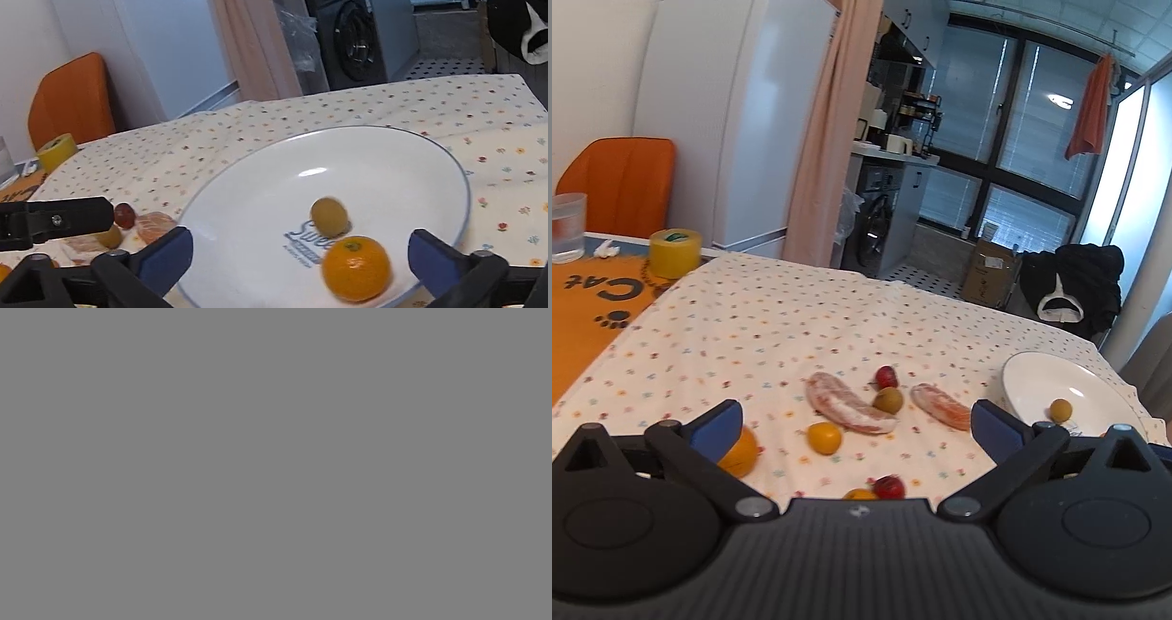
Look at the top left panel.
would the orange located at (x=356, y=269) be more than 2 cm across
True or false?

True.

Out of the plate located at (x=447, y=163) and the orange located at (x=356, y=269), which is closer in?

The orange.

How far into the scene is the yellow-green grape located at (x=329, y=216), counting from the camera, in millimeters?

255 mm.

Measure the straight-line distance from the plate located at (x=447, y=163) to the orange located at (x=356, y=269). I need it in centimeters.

10.4 cm.

